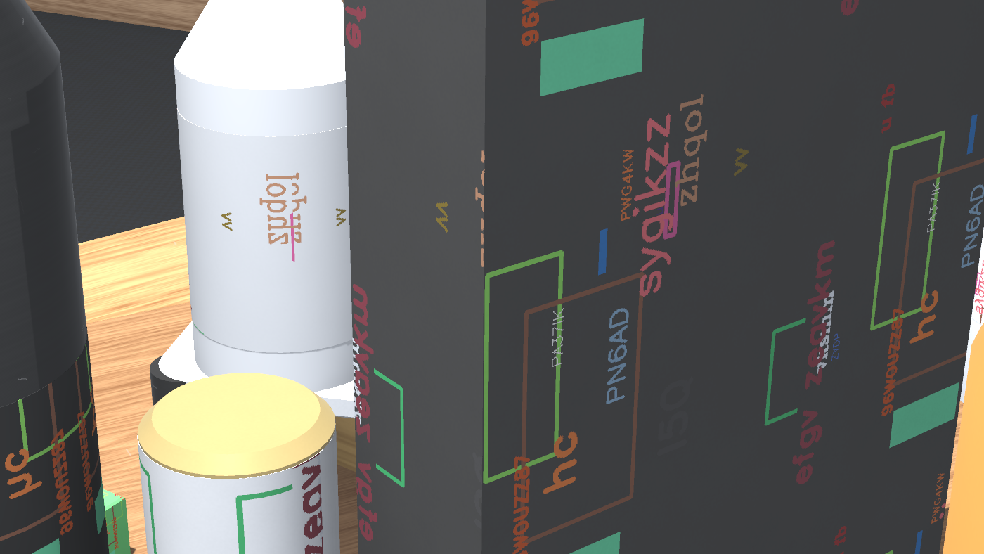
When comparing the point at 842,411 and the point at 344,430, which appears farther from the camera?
the point at 344,430

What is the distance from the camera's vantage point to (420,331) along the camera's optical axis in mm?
424

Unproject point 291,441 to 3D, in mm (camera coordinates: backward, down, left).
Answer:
(-456, 43, 52)

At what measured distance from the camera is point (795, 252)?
463 millimetres

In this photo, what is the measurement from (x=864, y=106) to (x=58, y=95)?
20.8 cm

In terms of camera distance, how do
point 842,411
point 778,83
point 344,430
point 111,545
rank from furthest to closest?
1. point 344,430
2. point 111,545
3. point 842,411
4. point 778,83

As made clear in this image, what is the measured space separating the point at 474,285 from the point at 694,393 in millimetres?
86

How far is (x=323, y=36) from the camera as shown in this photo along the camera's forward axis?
522mm

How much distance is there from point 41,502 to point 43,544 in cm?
1.2

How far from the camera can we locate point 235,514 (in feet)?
1.484

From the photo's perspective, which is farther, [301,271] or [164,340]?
[164,340]

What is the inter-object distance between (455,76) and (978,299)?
413mm

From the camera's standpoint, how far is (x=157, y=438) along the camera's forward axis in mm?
458

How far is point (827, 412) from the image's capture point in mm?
497

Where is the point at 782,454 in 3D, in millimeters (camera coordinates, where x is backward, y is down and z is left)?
(-491, 50, -82)

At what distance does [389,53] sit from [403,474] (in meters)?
0.112

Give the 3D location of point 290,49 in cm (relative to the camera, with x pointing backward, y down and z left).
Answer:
(-51.7, -6.7, 6.0)

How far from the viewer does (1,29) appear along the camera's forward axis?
0.412 m

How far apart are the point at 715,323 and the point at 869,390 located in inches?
3.03

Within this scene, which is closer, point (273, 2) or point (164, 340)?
point (273, 2)

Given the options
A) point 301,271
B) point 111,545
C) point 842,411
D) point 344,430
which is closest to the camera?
point 842,411

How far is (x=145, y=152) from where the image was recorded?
305.8cm

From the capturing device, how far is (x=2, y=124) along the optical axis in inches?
16.07
